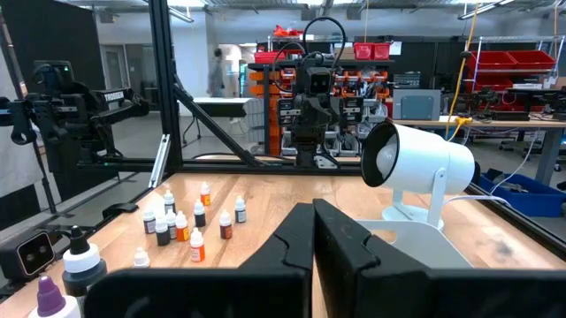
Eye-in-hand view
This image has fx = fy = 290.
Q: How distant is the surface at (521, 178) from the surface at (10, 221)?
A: Roughly 404 cm.
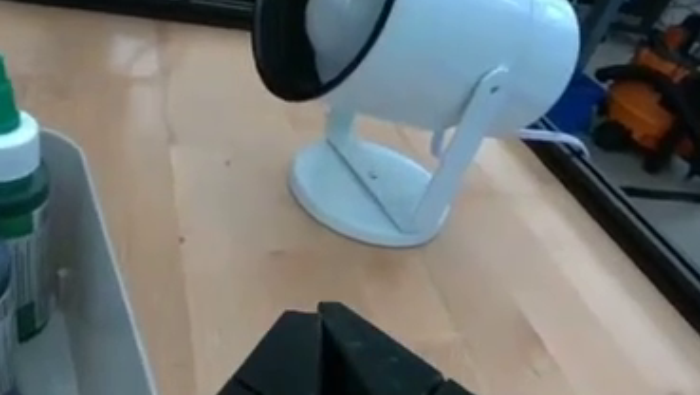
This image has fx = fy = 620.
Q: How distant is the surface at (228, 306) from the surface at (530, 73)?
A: Roughly 19 cm.
